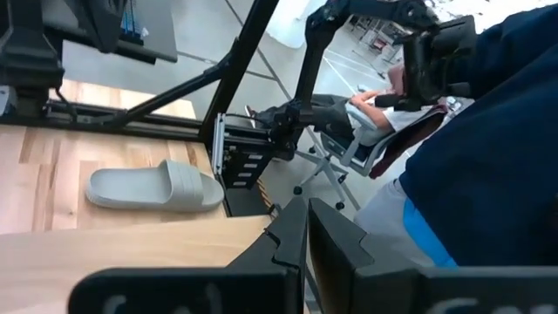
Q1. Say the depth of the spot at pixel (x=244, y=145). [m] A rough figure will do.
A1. Along the camera's viewing axis, the spot at pixel (x=244, y=145) is 0.83 m out.

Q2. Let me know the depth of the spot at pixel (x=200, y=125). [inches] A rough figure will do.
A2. Measured from the camera, the spot at pixel (x=200, y=125) is 30 in away.

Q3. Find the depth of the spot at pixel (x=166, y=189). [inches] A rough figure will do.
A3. Looking through the camera, the spot at pixel (x=166, y=189) is about 21 in away.

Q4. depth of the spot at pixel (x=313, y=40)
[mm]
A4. The depth of the spot at pixel (x=313, y=40) is 747 mm.

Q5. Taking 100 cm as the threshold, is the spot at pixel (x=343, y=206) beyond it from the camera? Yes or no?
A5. yes

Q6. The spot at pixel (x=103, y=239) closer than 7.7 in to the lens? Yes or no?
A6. no

